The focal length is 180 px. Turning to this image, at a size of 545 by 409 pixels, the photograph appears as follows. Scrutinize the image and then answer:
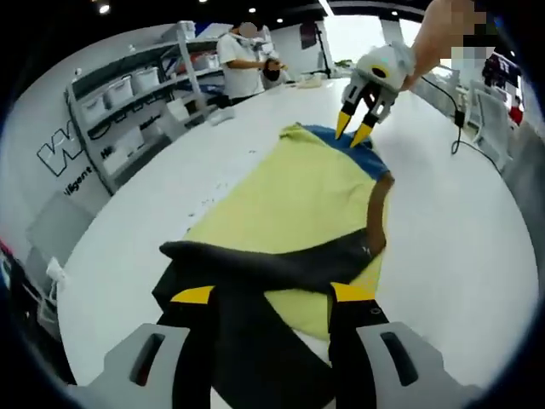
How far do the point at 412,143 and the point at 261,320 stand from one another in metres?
0.406

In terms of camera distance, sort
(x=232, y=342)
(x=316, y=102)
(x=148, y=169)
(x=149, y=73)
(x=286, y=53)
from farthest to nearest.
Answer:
(x=286, y=53), (x=149, y=73), (x=316, y=102), (x=148, y=169), (x=232, y=342)

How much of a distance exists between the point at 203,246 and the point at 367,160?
0.846ft

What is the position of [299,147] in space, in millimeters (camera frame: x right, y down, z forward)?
(44, -106, 326)

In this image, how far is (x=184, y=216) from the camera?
27.8cm

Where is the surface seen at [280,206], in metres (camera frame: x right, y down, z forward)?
(0.006, 0.003, 0.231)

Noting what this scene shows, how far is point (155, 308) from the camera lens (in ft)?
0.515

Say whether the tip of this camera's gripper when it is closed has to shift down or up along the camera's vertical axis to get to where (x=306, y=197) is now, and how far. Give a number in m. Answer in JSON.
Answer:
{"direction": "up", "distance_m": 0.060}

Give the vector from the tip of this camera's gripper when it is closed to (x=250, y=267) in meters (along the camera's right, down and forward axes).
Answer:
(-0.020, 0.007, 0.033)

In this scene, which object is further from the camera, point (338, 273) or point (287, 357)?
point (338, 273)

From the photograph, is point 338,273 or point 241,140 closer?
point 338,273

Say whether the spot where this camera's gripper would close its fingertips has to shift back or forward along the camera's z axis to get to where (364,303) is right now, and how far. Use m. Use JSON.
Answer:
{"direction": "back", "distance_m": 0.046}

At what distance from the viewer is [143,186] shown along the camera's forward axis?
454 millimetres

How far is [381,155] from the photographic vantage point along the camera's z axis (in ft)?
0.900

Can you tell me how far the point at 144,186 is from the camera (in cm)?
45.2

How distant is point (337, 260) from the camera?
15.7 centimetres

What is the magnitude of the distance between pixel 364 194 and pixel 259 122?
49.2 cm

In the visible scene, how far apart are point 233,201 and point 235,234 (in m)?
0.064

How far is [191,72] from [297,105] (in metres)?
1.933

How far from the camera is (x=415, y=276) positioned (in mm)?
122

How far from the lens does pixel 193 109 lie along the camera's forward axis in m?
2.175

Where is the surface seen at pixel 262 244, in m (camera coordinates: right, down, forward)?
(-0.014, 0.044, 0.193)

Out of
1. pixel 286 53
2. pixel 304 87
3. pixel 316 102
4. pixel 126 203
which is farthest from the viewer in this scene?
pixel 286 53

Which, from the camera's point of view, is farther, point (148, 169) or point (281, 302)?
point (148, 169)

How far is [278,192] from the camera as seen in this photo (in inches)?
9.87

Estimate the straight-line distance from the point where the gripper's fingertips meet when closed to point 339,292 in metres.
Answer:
0.050

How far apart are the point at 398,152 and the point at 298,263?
281 mm
